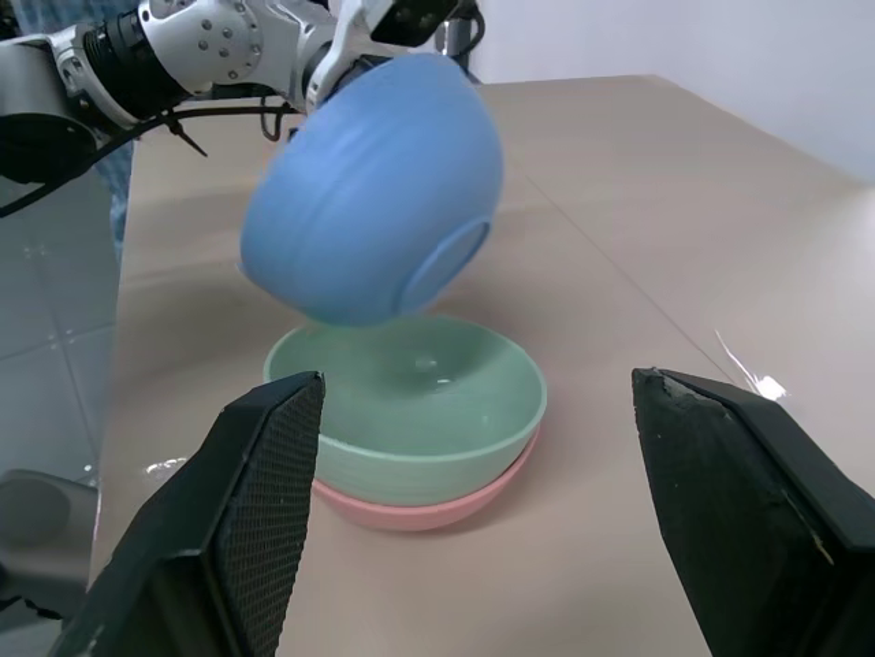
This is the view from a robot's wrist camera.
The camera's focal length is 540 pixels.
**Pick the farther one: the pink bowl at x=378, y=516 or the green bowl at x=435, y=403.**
Of the pink bowl at x=378, y=516 and the green bowl at x=435, y=403, the one with the larger depth is the green bowl.

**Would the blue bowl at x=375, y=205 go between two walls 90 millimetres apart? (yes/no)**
No

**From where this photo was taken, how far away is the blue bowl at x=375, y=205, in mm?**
Looking through the camera, the blue bowl at x=375, y=205 is about 218 millimetres away.

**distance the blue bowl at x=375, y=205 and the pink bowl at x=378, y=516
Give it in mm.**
The 3D distance between the blue bowl at x=375, y=205 and the pink bowl at x=378, y=516 comes to 138 millimetres.

